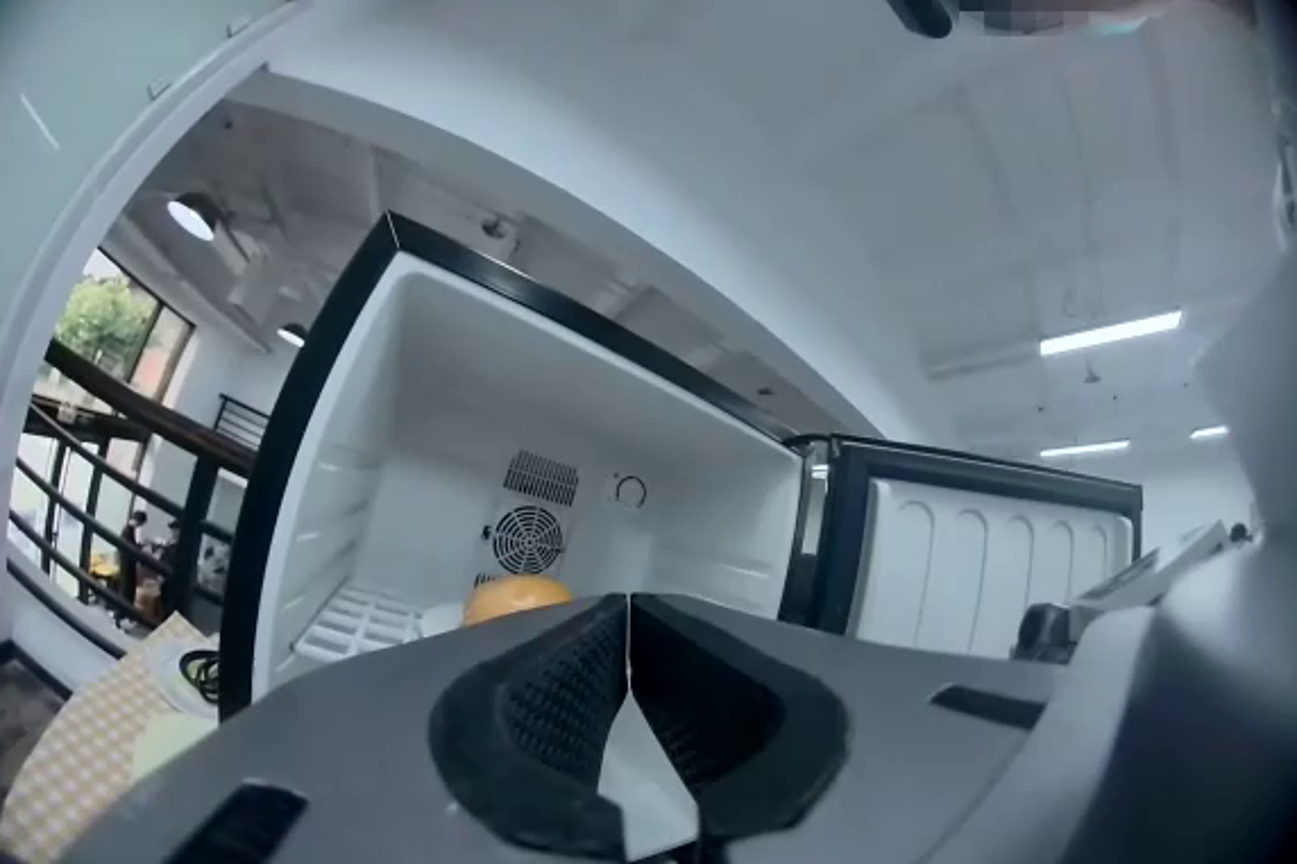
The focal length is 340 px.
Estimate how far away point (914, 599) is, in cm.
22.3
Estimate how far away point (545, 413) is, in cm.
35.8
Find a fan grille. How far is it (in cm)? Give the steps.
Location: (524, 536)
Edge pixels: (493, 539), (563, 539)
Span in pixels = 563 - 493 = 70 px
Physical span: about 8.5 cm
Depth = focal length * physical span / span in pixels = 340 * 8.5 / 70 = 41.3 cm
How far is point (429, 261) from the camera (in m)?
0.174
